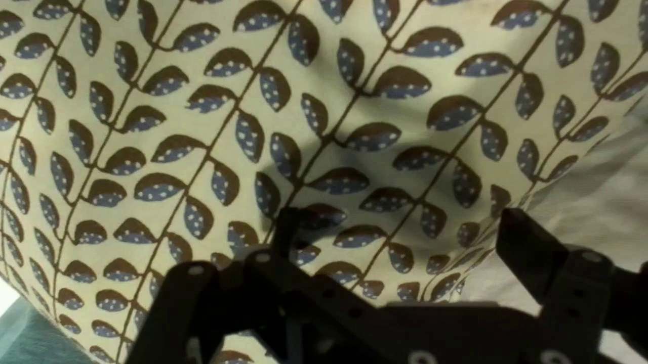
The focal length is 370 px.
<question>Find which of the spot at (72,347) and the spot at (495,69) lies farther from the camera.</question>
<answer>the spot at (72,347)</answer>
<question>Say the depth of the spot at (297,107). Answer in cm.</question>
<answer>14.9 centimetres</answer>
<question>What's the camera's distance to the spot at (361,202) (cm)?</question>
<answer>15.7 centimetres</answer>
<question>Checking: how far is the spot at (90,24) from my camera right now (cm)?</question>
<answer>15.7 centimetres</answer>
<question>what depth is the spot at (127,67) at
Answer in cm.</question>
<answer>15.7 centimetres</answer>
